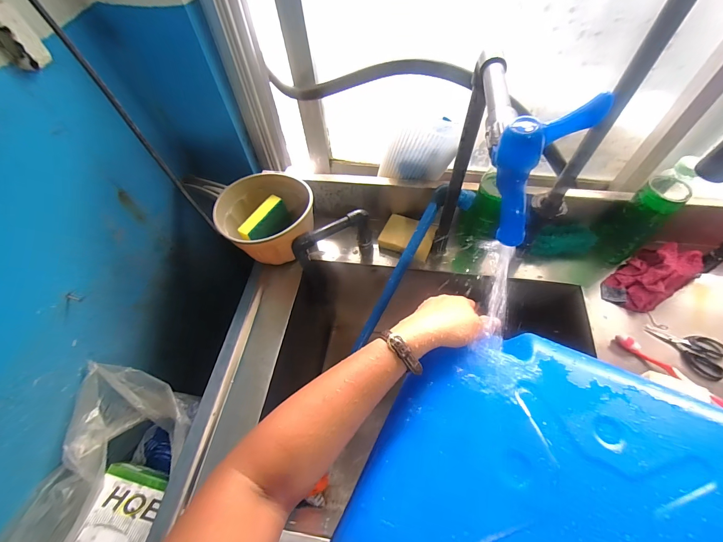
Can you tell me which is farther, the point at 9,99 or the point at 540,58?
the point at 540,58

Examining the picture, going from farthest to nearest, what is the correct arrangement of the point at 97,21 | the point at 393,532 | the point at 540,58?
1. the point at 540,58
2. the point at 97,21
3. the point at 393,532

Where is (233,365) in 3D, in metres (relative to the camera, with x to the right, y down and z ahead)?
(-0.213, 0.157, 0.541)

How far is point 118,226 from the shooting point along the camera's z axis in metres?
0.544

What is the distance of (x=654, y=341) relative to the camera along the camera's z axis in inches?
20.53

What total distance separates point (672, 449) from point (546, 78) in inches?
21.75

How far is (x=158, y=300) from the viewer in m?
0.642

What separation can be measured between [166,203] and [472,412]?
2.057 ft

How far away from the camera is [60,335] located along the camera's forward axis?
0.474 m

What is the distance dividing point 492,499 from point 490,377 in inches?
4.36

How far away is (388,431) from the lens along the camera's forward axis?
344 millimetres

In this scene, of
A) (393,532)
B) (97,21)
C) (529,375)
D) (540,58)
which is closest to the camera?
(393,532)

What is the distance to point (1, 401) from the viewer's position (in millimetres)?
412

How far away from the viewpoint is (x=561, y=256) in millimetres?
613

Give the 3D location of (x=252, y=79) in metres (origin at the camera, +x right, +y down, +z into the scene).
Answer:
(-0.193, -0.340, 0.577)

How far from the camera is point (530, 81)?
0.549 m

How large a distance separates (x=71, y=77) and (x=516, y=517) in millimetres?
697

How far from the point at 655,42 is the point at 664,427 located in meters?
0.369

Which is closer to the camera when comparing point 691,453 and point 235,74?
point 691,453

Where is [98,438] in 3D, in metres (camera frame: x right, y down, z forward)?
(-0.403, 0.257, 0.503)

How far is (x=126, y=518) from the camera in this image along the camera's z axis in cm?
47.5

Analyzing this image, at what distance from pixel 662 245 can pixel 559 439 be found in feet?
1.634
